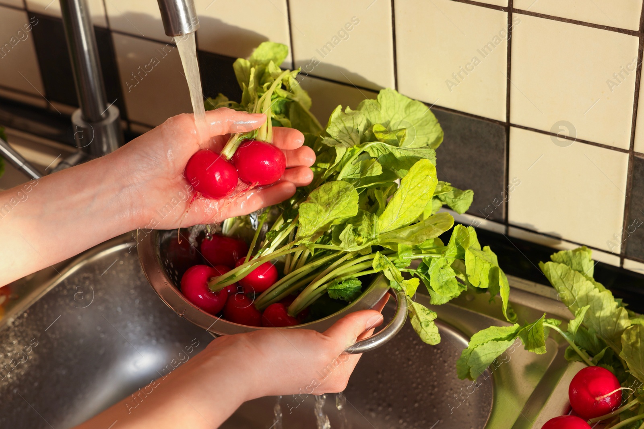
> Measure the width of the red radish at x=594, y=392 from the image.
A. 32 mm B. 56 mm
A. 32 mm
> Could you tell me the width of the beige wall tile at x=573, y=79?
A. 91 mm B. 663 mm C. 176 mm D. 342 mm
A. 91 mm
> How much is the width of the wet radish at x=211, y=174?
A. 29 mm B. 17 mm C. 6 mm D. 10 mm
A. 29 mm
